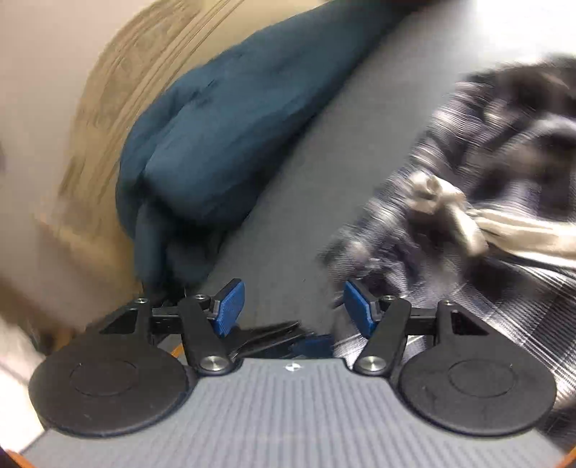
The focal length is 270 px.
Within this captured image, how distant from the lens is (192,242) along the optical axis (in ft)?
2.50

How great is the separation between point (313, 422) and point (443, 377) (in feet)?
0.11

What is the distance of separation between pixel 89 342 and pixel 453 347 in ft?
0.36

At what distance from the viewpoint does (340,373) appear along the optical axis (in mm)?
60

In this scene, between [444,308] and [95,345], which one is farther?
[444,308]

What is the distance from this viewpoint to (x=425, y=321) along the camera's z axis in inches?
3.62

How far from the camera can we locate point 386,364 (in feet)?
0.20

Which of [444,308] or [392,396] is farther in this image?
[444,308]

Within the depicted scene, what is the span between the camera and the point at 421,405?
0.151ft

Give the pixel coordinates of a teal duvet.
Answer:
[223,122]

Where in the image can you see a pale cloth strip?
[467, 216]

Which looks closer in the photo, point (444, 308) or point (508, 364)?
point (508, 364)

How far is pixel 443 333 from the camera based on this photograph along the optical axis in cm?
7.3

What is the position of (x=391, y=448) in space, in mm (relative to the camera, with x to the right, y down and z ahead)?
(18, 38, 37)

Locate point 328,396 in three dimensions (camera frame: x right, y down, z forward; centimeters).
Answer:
(0.8, 3.3, 5.3)

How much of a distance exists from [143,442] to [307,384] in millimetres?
39

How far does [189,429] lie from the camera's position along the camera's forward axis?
0.04 meters

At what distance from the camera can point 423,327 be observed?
9.2 cm

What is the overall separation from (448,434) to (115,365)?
81mm
